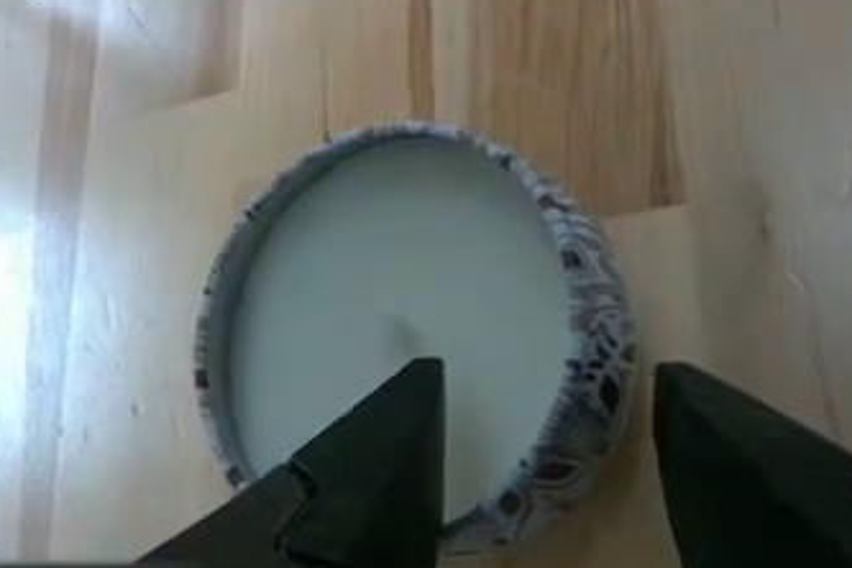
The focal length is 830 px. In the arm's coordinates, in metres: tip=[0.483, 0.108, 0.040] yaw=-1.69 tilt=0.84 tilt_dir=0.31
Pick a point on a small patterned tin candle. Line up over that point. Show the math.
Small patterned tin candle: pixel (423, 326)
Going straight down, the gripper lands at: (559, 417)
Offset right in the picture ≈ -0.016 m
Offset up in the picture ≈ 0.012 m
Picture right, in the arm's axes = (cos(yaw), sin(yaw)) = (cos(-1.69), sin(-1.69)) = (-0.119, -0.993)
Picture up, in the arm's axes = (-sin(yaw), cos(yaw)) = (0.993, -0.119)
Move = offset right × picture right + offset up × picture up = -0.016 × (-0.119, -0.993) + 0.012 × (0.993, -0.119) = (0.014, 0.014) m
Target = tip + move = (0.483, 0.108) + (0.014, 0.014) = (0.497, 0.122) m
Distance to move = √(0.014² + 0.014²) = 0.01980 m
Lined up to begin with (within 0.02 m)? 0.01980 < 0.02, so yes
